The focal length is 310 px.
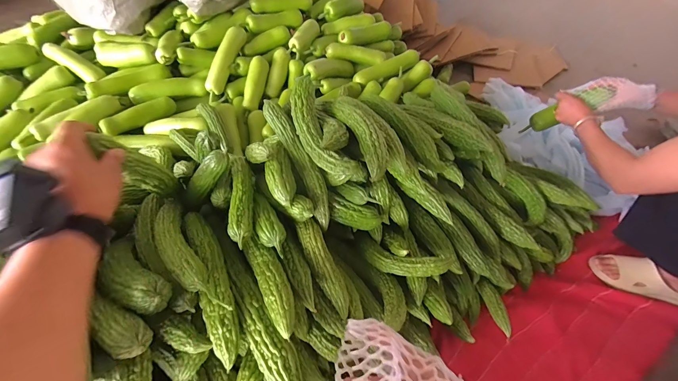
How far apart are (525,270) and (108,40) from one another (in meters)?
1.48

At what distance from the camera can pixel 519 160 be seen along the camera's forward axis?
94.1 centimetres

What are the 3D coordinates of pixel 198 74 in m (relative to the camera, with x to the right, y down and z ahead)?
(-0.479, -0.394, 1.058)

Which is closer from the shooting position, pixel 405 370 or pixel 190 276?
pixel 405 370

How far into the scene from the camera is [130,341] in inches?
14.59

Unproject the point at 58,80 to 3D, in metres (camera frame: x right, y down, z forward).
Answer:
(-0.940, -0.369, 1.045)

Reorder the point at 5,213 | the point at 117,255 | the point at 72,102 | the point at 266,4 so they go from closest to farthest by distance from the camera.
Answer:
the point at 5,213 → the point at 117,255 → the point at 72,102 → the point at 266,4

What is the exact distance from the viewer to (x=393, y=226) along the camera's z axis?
27.71 inches

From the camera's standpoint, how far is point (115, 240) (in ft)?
1.76

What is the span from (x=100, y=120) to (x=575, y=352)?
4.449 ft

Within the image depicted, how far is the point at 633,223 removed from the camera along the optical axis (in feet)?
2.29

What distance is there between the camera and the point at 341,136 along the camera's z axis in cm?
53.6

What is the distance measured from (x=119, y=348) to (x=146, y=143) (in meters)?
0.70

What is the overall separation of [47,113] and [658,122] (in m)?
1.88

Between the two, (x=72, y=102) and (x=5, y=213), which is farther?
(x=72, y=102)

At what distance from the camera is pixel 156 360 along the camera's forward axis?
480mm

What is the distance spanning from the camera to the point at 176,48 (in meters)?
1.03

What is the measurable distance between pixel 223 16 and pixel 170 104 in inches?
16.27

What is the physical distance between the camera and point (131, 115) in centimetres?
93.5

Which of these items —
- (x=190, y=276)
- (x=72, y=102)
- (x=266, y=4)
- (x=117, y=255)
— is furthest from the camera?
(x=266, y=4)

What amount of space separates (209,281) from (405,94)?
820 millimetres

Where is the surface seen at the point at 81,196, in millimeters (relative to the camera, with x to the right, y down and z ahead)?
(-237, 6, 286)

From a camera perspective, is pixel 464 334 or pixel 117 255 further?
pixel 464 334
